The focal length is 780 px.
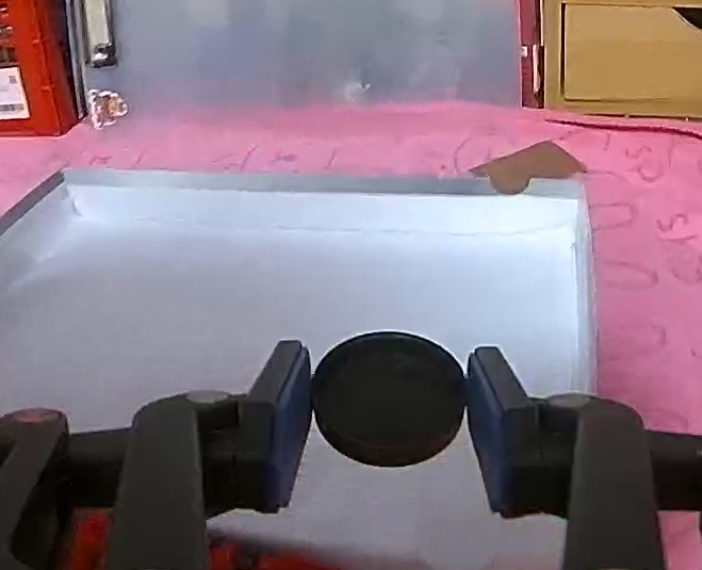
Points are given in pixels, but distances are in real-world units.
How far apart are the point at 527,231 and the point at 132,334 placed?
0.658 ft

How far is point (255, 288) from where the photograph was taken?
387 mm

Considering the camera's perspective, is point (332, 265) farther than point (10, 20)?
No

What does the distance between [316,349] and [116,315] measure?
105 mm

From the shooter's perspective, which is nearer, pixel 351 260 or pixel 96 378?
pixel 96 378

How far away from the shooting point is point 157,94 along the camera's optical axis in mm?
562

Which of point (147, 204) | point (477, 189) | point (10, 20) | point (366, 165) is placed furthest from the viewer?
point (10, 20)

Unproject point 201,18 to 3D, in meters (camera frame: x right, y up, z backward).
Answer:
(-0.109, 0.189, -0.542)

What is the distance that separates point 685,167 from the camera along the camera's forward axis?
453 mm

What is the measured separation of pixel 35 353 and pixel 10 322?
34 millimetres

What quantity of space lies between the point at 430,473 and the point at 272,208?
0.643 ft

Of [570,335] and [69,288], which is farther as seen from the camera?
[69,288]

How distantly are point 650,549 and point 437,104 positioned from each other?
49.9 cm

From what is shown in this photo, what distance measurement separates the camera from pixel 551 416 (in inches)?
3.90

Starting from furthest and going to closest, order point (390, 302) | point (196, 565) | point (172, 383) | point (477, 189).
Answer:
point (477, 189)
point (390, 302)
point (172, 383)
point (196, 565)

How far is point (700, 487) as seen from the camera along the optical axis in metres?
0.085

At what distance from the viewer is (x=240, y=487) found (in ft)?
0.319

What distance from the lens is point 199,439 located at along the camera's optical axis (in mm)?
89

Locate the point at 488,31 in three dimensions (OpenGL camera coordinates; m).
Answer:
(0.093, 0.170, -0.513)

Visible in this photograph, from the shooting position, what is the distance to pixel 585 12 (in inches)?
19.91

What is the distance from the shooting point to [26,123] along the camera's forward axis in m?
0.603

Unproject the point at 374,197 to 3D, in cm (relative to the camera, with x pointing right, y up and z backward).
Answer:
(1.2, 4.5, -41.1)

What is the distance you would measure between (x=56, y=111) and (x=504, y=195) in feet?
1.241
